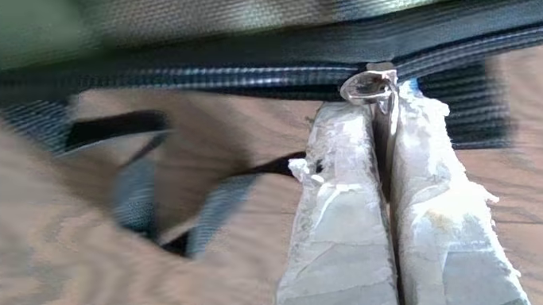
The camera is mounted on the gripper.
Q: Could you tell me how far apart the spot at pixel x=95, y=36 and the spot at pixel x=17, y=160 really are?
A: 111 millimeters
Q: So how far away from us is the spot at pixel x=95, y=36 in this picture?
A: 309 millimeters
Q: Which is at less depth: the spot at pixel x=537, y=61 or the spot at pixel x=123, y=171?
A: The spot at pixel x=537, y=61
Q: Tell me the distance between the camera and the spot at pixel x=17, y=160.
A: 363 millimeters
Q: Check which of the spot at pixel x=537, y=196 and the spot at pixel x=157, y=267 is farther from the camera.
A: The spot at pixel x=157, y=267
